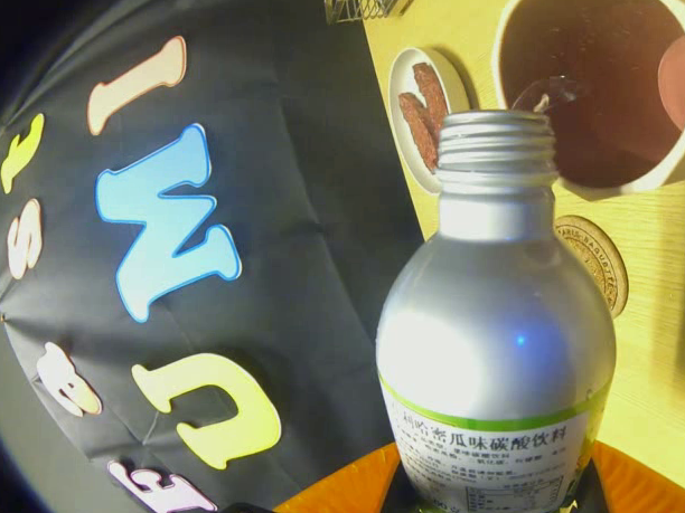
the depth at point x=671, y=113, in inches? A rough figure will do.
5
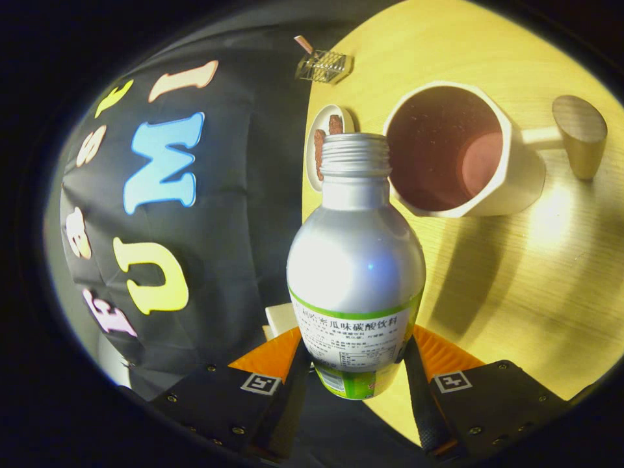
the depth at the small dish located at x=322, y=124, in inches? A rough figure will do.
18
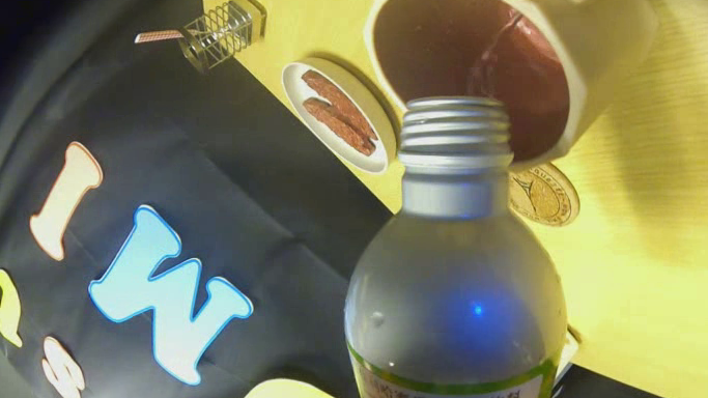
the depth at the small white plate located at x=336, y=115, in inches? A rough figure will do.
18
